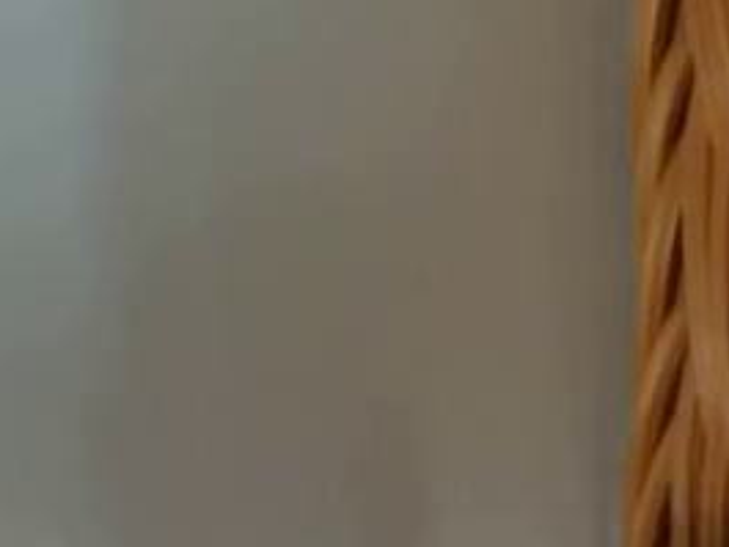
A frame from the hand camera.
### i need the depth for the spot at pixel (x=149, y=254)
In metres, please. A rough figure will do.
Depth: 0.14 m.

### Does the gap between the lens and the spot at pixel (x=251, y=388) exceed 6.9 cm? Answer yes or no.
yes

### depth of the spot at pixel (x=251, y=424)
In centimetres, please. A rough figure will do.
Close to 14 cm.

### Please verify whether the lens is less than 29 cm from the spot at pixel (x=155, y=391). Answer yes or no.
yes

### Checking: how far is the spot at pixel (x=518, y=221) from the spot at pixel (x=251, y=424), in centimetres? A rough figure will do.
3 cm or so.

